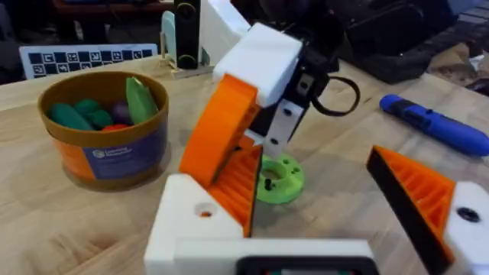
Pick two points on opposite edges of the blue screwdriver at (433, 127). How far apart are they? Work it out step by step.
True size ≈ 4.3 cm
Edges: (430, 135), (441, 114)
Size in pixels = √((441 − 430)² + (135 − 114)²) = 24 px
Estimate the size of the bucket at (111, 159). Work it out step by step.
True size ≈ 15.6 cm
Edges: (103, 72), (103, 189)
Size in pixels = 189 − 72 = 117 px
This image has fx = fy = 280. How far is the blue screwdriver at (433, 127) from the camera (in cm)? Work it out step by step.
Depth = focal length × true size ÷ size in pixels = 280 × 4.3 ÷ 24 = 50.2 cm
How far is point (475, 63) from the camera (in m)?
1.280
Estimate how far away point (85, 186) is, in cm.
34.4
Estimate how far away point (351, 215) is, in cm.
36.2
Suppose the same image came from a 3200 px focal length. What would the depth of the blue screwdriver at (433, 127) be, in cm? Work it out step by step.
Depth = focal length × true size ÷ size in pixels = 3200 × 4.3 ÷ 24 = 573.3 cm
